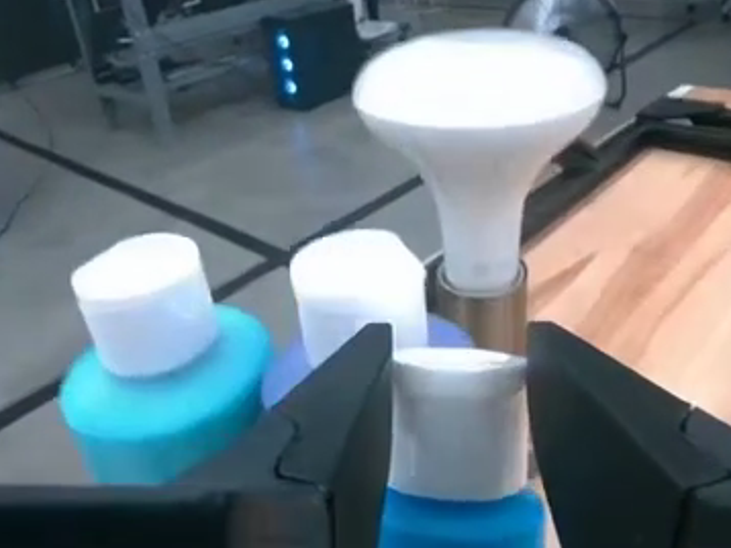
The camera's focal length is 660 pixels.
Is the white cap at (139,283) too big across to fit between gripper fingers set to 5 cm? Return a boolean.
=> false
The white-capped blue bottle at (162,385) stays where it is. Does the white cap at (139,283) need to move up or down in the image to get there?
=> down
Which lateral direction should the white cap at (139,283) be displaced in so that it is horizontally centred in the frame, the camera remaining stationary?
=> right
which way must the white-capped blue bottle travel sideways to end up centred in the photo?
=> right
